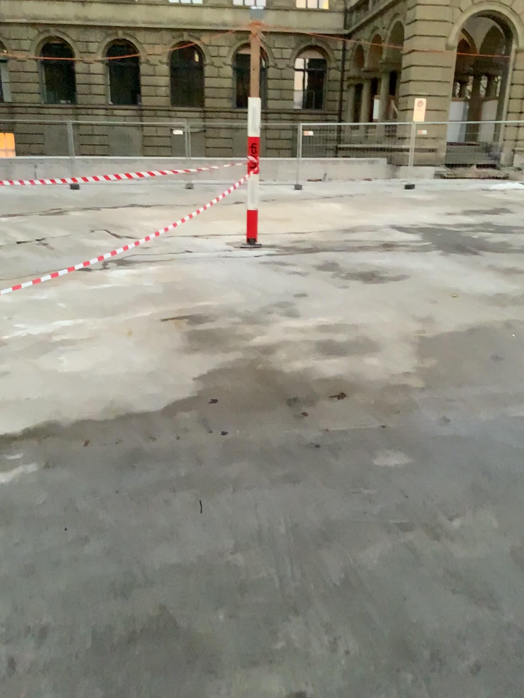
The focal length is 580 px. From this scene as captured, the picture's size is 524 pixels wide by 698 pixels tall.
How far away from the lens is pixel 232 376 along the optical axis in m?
3.79

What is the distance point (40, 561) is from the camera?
2.14 metres

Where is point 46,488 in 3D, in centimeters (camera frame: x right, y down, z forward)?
(-96, 66, 259)

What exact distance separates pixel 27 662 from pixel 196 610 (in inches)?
20.4

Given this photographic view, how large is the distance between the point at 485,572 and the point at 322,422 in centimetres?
127

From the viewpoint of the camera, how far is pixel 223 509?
7.99 feet

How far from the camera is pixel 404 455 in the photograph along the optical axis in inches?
111

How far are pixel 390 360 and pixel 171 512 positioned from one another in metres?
2.16

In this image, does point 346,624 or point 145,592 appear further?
point 145,592

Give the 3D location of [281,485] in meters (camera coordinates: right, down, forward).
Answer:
(0.09, 0.65, 2.60)

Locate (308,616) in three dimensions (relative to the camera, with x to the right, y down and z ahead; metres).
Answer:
(0.15, 0.89, 1.87)

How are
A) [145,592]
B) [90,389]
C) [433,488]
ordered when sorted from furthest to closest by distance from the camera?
[90,389] > [433,488] > [145,592]

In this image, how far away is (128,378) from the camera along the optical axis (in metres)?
3.77

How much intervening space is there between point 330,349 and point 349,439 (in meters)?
1.34

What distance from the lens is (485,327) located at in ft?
15.4

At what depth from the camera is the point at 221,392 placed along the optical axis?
3.56 meters

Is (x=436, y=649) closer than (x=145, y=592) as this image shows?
Yes

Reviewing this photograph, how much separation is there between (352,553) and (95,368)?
239 cm

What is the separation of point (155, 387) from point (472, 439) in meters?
1.88

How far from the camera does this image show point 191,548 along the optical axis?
2209mm

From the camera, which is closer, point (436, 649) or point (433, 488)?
point (436, 649)

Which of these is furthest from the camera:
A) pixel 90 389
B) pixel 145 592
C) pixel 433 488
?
pixel 90 389

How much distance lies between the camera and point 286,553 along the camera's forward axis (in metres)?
2.17
